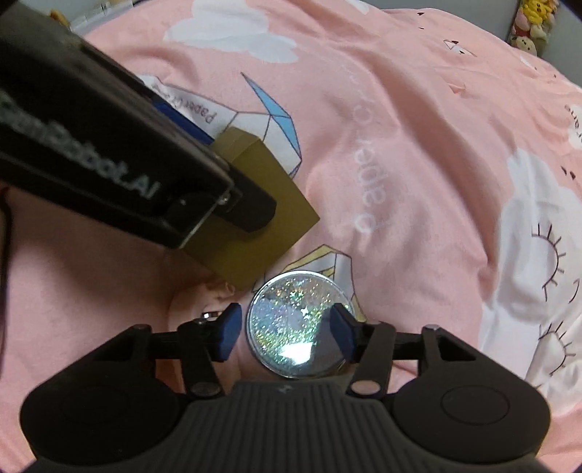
Question: Compared with the surface at column 196, row 180, is the surface at column 467, row 242 farther from the camera?
(a) Yes (b) No
Answer: a

Question: Compared with the surface at column 417, row 35, is the surface at column 492, row 217 farther from the camera?
(a) Yes (b) No
Answer: b

Question: Please tell me the depth of the surface at column 477, row 205 as seen from the camera.
(a) 15.6cm (b) 10.5cm
Answer: a

